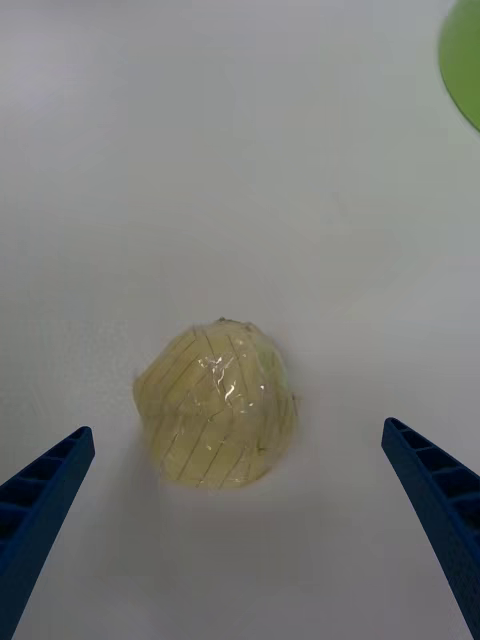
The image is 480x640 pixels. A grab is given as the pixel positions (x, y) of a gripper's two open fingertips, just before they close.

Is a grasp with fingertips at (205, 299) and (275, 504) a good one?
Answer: Yes

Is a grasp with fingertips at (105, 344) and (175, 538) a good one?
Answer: No

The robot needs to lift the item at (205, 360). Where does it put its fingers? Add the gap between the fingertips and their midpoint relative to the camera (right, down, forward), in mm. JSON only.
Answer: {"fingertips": [[133, 343], [300, 474]], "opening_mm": 88, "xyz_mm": [-9, 35, 163]}

